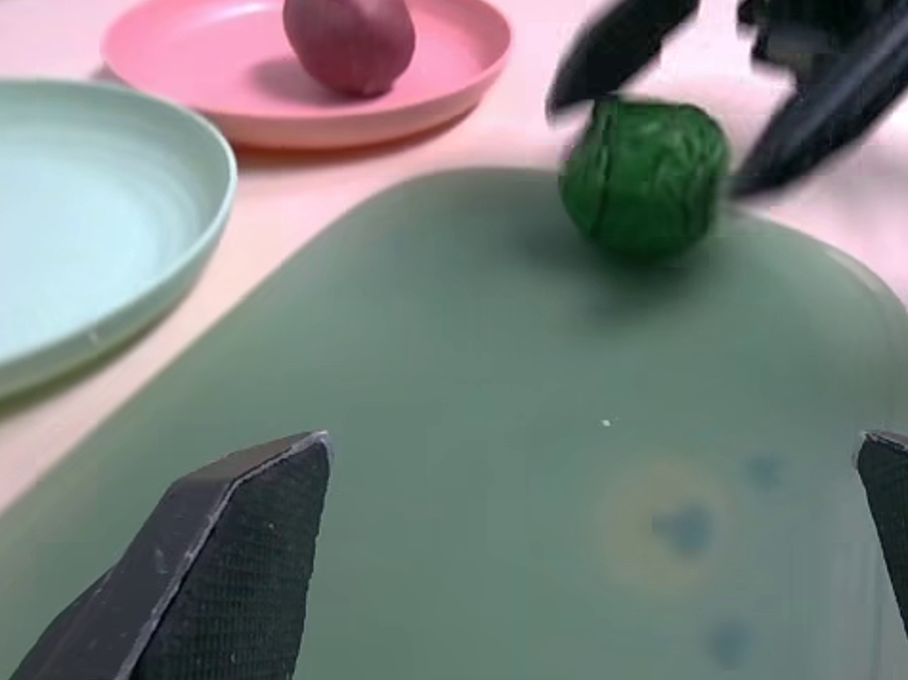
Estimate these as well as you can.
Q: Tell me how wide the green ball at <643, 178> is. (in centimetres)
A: Approximately 5 cm.
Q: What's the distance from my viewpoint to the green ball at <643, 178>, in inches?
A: Approximately 9 in.
